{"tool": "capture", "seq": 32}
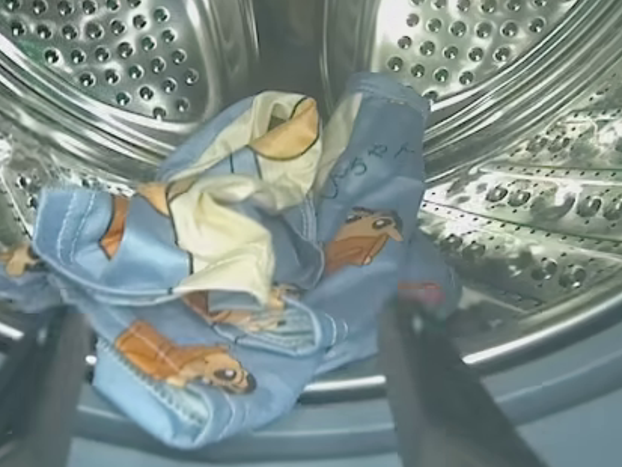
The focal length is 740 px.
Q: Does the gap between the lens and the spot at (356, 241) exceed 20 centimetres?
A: Yes.
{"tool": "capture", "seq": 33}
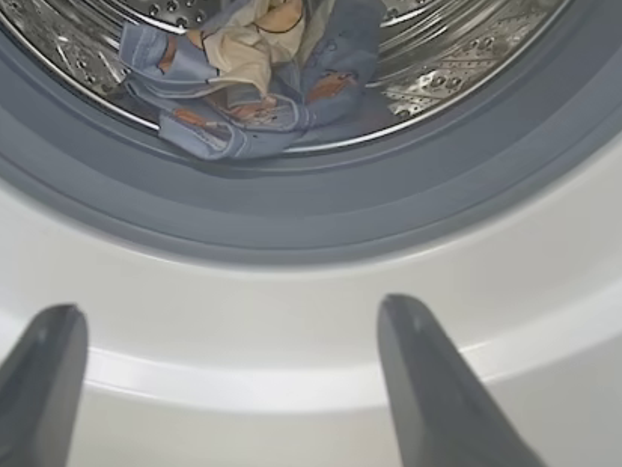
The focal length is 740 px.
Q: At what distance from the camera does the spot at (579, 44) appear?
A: 29.8 centimetres.
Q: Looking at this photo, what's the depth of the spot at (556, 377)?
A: 33.9 centimetres.
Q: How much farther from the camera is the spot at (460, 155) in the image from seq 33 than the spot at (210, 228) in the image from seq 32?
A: 6.5 centimetres.
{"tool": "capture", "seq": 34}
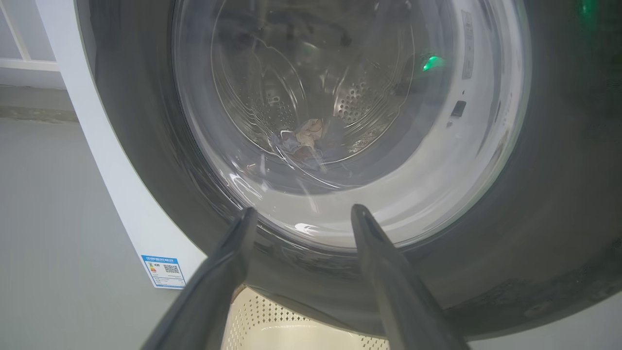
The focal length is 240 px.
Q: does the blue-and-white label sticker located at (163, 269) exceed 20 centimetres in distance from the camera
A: Yes.
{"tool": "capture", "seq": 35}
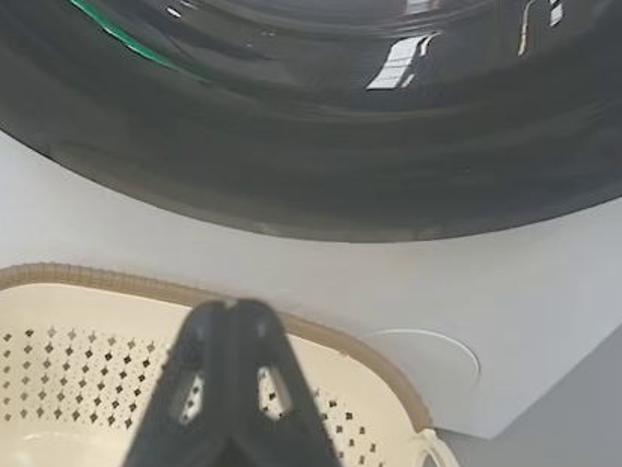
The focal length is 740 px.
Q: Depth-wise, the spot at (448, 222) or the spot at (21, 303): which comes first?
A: The spot at (448, 222).
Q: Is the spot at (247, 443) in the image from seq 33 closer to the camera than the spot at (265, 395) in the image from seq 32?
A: No.
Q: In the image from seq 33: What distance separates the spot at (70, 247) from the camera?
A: 30.1 centimetres.
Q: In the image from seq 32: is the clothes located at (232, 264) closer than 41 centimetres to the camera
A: Yes.
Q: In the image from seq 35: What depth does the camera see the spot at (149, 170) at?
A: 32.8 centimetres.
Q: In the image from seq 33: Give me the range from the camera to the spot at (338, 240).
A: 30.9 centimetres.
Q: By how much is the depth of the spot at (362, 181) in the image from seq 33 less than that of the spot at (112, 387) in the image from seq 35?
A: 13.0 centimetres.
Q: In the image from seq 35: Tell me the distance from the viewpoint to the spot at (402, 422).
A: 44.0 centimetres.
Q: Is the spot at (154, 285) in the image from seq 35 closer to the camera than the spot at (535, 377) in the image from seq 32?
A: No.
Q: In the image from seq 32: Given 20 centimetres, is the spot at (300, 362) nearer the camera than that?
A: No.
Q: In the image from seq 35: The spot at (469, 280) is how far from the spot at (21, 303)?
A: 25.0 centimetres.
